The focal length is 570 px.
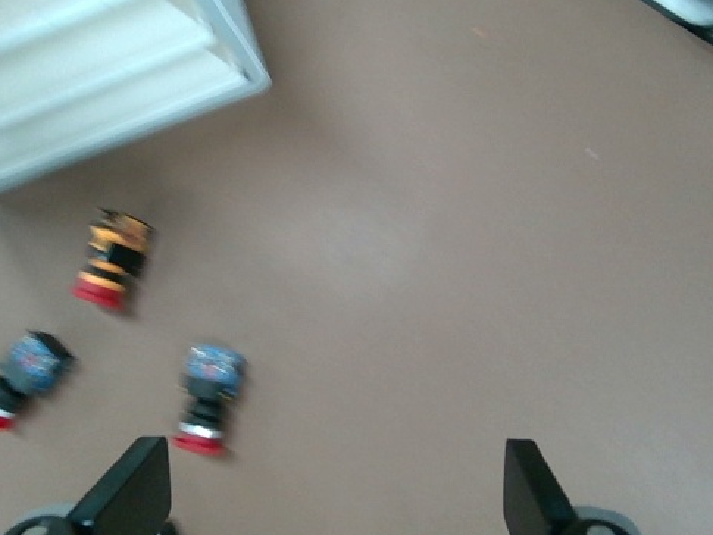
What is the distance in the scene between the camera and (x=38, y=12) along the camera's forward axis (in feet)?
1.117

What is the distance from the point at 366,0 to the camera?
0.492 meters

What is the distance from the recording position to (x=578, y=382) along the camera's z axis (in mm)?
415

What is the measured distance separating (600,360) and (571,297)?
5.0 centimetres

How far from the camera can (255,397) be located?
0.452 m

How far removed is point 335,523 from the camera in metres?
0.427

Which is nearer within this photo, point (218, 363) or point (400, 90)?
point (218, 363)

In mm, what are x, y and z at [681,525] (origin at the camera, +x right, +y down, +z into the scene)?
(226, 179, 390)

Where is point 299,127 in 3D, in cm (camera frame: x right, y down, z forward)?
(-4.8, -11.9, 48.3)

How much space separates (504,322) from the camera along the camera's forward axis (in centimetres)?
43.0

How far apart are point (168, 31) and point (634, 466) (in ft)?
1.488

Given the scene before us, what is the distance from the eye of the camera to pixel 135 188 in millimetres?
498

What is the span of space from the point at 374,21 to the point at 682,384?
379 mm

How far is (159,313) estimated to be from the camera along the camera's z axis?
476 mm

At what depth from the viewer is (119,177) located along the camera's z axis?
1.650 feet

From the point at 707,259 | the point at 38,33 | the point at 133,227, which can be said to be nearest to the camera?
the point at 38,33

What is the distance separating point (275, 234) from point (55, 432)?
0.801 ft

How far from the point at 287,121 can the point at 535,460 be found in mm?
403

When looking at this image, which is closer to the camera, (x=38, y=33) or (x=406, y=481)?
(x=38, y=33)

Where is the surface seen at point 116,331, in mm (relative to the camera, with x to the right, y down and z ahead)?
(-200, 53, 480)

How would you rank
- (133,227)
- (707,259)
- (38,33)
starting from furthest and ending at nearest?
1. (133,227)
2. (707,259)
3. (38,33)

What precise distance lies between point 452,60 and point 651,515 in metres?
0.377
